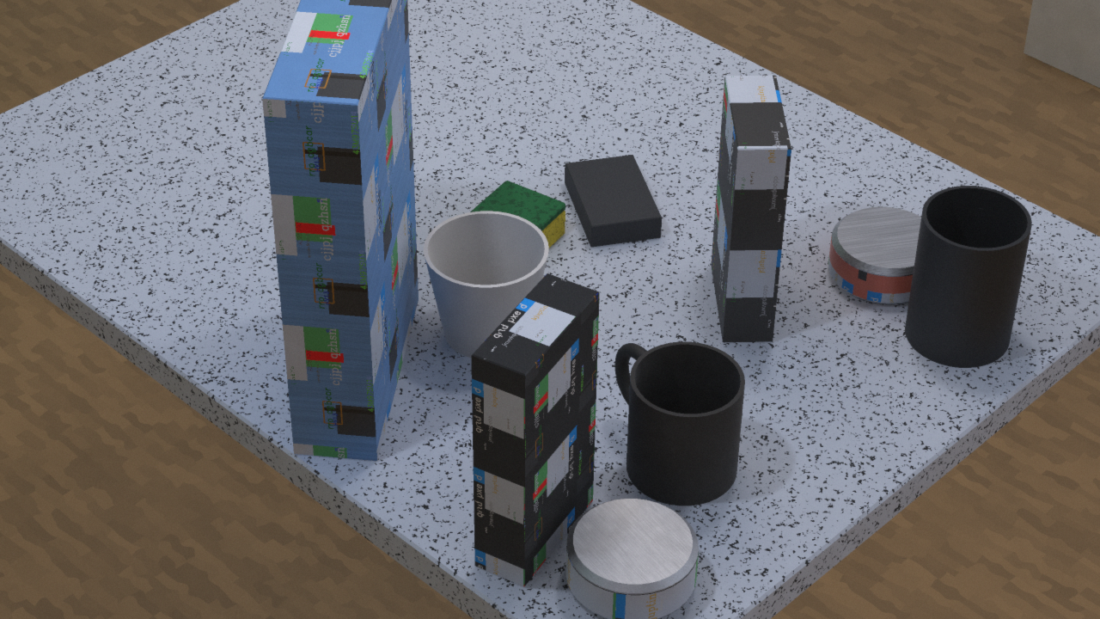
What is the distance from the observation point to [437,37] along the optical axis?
1.92 m

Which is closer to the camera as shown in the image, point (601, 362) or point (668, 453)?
point (668, 453)

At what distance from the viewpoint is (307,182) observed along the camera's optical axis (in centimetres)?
134.6

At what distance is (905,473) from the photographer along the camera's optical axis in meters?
1.49

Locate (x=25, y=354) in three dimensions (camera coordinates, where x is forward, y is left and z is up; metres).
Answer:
(2.765, 0.672, -0.058)

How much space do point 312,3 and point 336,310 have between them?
20.0 cm

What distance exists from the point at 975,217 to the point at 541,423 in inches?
16.67

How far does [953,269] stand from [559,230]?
321 millimetres

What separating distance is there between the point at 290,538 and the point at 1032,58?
1.48m

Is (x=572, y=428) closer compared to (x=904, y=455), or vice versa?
(x=572, y=428)

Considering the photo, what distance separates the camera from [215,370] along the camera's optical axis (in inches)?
61.56

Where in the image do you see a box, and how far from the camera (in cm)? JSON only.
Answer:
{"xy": [750, 207], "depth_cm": 151.5}

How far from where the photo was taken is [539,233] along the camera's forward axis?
1.56 meters

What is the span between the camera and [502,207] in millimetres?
1670

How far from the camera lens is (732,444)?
1.45 m

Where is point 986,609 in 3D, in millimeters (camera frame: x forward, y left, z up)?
(2439, -494, -339)

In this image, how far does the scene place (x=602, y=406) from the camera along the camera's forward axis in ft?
5.05

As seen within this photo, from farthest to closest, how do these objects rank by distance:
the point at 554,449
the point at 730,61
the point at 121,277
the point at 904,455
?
the point at 730,61, the point at 121,277, the point at 904,455, the point at 554,449
